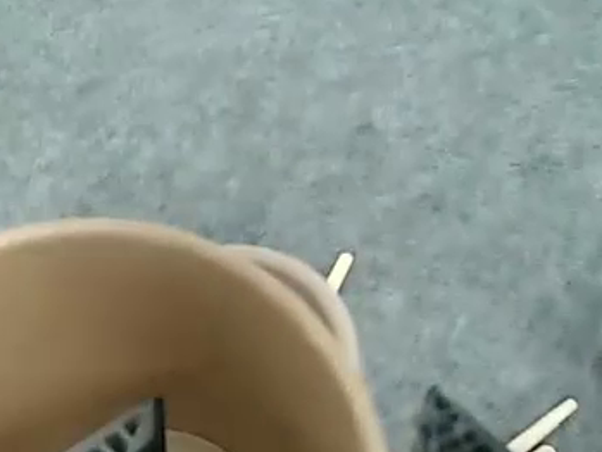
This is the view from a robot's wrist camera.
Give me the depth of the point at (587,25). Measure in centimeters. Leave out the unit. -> 31.6
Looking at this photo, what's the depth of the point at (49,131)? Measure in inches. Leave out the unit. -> 10.6
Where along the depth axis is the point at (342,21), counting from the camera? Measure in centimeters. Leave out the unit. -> 30.5
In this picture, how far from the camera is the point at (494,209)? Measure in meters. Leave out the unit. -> 0.278
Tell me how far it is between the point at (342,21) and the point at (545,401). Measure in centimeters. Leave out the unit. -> 15.5
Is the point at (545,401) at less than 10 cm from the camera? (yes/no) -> no
